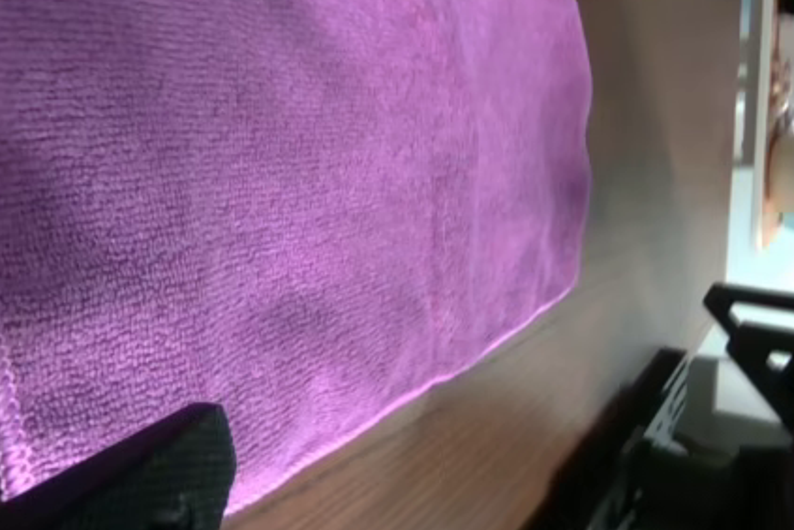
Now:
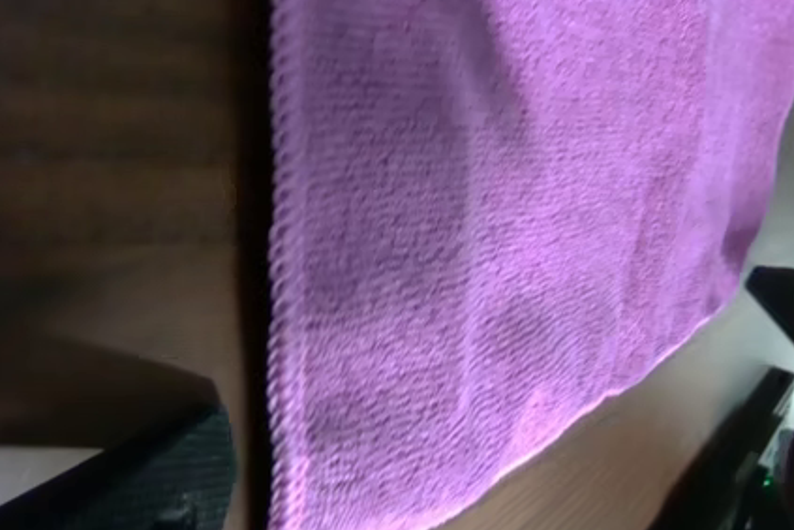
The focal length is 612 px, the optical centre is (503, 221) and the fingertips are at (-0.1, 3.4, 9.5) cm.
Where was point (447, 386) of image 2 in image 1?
[190, 372]
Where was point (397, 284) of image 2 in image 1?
[112, 285]
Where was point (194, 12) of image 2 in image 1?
out of view
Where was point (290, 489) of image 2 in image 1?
[15, 474]
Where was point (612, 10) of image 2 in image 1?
[346, 35]
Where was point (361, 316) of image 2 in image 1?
[70, 315]
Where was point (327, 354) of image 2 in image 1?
[37, 350]
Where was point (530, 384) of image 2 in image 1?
[307, 370]
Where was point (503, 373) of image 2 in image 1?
[273, 361]
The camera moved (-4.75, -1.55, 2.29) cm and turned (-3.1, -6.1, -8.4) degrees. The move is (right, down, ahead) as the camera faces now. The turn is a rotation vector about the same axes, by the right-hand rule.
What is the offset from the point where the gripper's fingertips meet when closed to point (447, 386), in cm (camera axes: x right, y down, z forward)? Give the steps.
In image 1: (190, 372)
Lens distortion: small
Without the rotation = (190, 372) rotated by (3.1, 6.1, 8.4) degrees = (256, 291)
Disparity in x = 256 - 447 = -191 px
Pixels from centre = 256 - 503 = -247 px
Depth = (focal length × move right - pixels from centre × move ahead) / disparity = (612 × (-4.75) - (-247) × 2.29) / (-191) = (-2907 - (-565.63)) / (-191) = -2341.37 / (-191) = 12.3 cm
Right of the camera = (x - centre x) × depth / focal length = (447 - 503) × 12.3 / 612 = -1.1 cm
Down from the camera = (y - centre y) × depth / focal length = (386 - 221) × 12.3 / 612 = 3.3 cm
From the fingertips = (right, down, depth) - fingertips = (-1.1, 3.3, 12.3) - (-0.1, 3.4, 9.5) = (-1.0, -0.1, 2.8) cm
Would closing now pinch that exact spot? no
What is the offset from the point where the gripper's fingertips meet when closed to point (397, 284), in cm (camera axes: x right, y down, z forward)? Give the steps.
In image 1: (112, 285)
Lens distortion: small
Without the rotation = (112, 285) rotated by (3.1, 6.1, 8.4) degrees = (196, 199)
Disparity in x = 196 - 397 = -201 px
Pixels from centre = 196 - 503 = -307 px
Depth = (focal length × move right - pixels from centre × move ahead) / disparity = (612 × (-4.75) - (-307) × 2.29) / (-201) = (-2907 - (-703.03)) / (-201) = -2203.97 / (-201) = 11.0 cm
Right of the camera = (x - centre x) × depth / focal length = (397 - 503) × 11.0 / 612 = -1.9 cm
Down from the camera = (y - centre y) × depth / focal length = (284 - 221) × 11.0 / 612 = 1.1 cm
From the fingertips = (right, down, depth) - fingertips = (-1.9, 1.1, 11.0) - (-0.1, 3.4, 9.5) = (-1.8, -2.3, 1.5) cm
Would closing now pinch that exact spot? no
